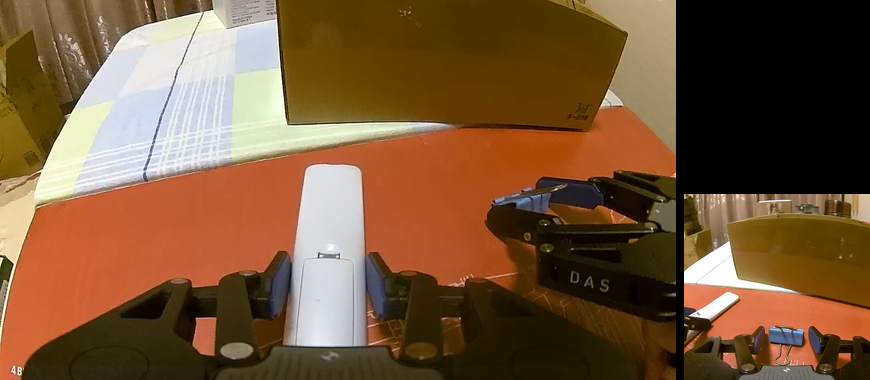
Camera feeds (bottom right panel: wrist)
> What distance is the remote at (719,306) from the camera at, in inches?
8.3 inches
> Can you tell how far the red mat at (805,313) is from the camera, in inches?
7.7 inches
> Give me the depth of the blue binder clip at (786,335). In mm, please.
133 millimeters
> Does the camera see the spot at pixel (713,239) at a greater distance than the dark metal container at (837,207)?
yes
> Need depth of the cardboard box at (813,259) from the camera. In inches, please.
7.5 inches
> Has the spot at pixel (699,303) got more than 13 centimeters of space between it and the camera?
yes
